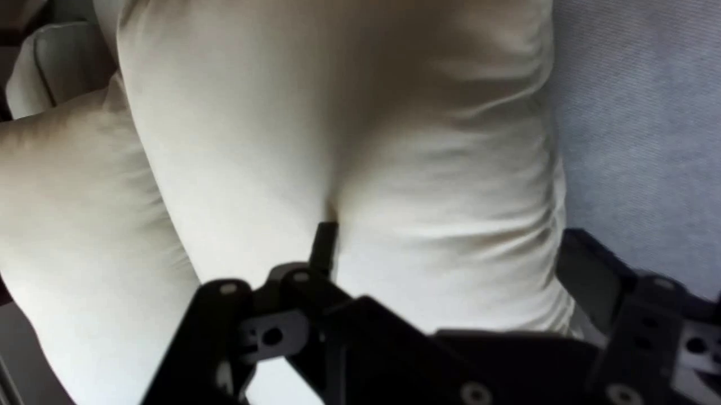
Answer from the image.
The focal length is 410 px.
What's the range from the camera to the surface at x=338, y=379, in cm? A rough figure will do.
10
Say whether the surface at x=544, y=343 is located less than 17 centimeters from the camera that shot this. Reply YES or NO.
YES
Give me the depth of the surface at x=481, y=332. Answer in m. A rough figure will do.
0.10
